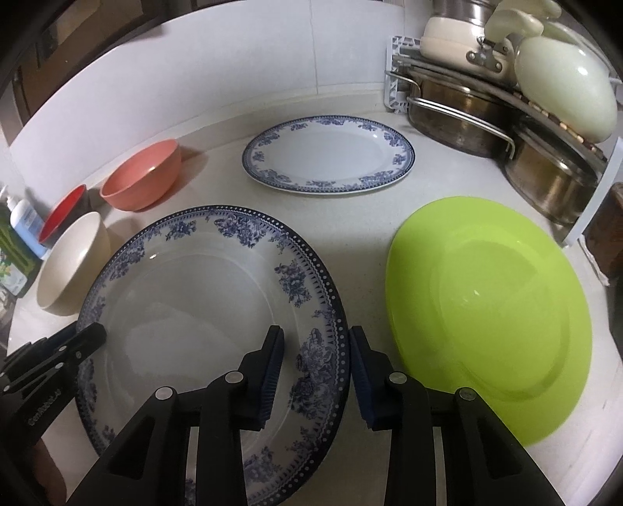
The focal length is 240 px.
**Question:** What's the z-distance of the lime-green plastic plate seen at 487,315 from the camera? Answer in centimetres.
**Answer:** 14.1 cm

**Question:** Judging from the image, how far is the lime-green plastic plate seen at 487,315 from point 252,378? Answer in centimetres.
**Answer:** 16.2 cm

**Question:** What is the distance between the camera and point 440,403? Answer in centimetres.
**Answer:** 6.4 cm

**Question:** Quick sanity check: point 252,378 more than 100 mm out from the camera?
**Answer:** No

